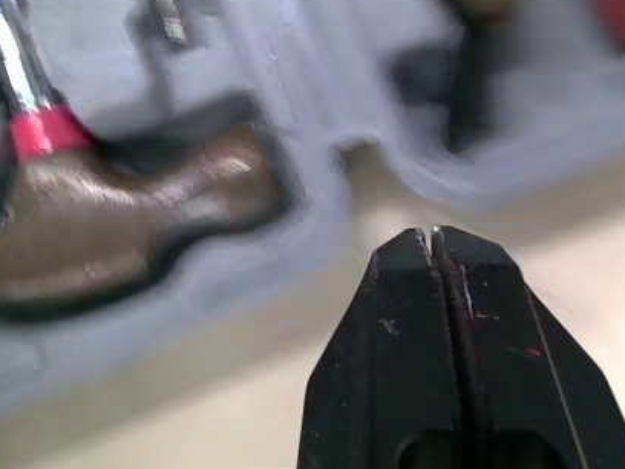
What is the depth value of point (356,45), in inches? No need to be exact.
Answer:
approx. 4 in
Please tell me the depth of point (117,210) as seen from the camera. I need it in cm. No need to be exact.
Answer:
approx. 11 cm
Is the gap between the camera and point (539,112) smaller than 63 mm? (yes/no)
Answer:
no
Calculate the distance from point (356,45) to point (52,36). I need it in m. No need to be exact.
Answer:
approx. 0.06 m
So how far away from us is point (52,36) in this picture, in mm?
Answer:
approx. 113 mm
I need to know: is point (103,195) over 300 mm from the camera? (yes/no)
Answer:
no
